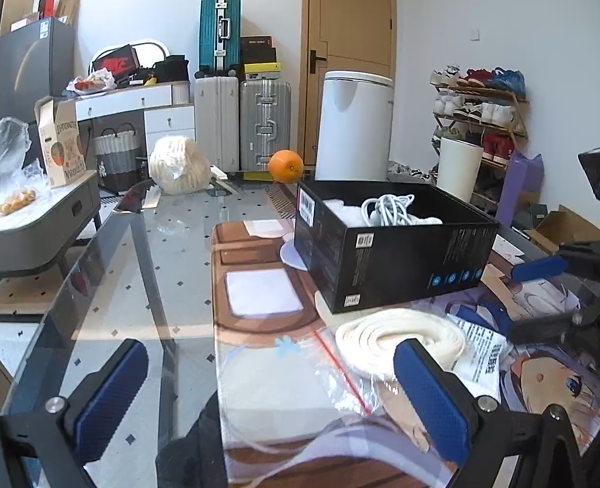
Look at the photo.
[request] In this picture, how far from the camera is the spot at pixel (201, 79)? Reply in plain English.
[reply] It's roughly 1.601 metres from the lens.
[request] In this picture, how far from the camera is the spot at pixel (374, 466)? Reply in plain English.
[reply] It's roughly 0.115 metres from the lens.
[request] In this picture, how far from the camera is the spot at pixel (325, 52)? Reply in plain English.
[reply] It's roughly 2.133 metres from the lens.
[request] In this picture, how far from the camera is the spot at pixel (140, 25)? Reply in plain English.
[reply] It's roughly 1.568 metres from the lens.
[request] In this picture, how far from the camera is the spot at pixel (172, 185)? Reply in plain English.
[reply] It's roughly 0.447 metres from the lens.
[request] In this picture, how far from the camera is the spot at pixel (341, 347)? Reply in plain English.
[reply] It's roughly 0.179 metres from the lens.
